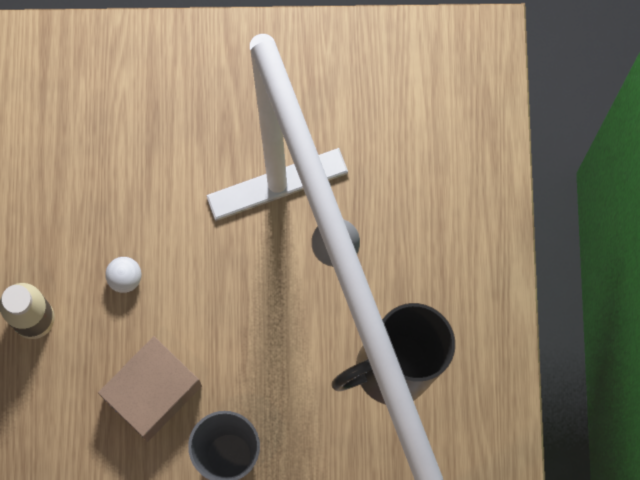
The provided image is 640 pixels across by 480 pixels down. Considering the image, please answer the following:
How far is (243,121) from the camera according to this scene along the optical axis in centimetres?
199.0

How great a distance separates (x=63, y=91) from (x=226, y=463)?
0.470m

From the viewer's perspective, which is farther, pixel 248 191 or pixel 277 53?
pixel 248 191

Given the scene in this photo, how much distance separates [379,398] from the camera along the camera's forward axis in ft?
5.077

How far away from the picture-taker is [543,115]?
2810 mm

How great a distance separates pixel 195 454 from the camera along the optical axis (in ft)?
5.997

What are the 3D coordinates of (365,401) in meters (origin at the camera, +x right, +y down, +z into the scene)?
(0.050, 0.178, 1.915)

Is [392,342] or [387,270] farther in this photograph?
[387,270]

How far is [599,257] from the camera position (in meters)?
2.564

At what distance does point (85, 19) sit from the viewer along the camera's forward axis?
2019mm

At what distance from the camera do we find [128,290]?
1921mm

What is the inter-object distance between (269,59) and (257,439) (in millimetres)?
479

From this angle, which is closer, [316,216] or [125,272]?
[316,216]

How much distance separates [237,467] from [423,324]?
44.4 cm

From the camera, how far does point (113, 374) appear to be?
1923 millimetres

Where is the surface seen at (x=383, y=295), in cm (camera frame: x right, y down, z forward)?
(7.1, 6.2, 194.2)

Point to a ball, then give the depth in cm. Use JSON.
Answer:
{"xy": [123, 274], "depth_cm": 190.8}

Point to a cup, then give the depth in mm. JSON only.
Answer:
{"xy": [224, 446], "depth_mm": 1900}

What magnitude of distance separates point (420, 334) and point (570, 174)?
50.65 inches
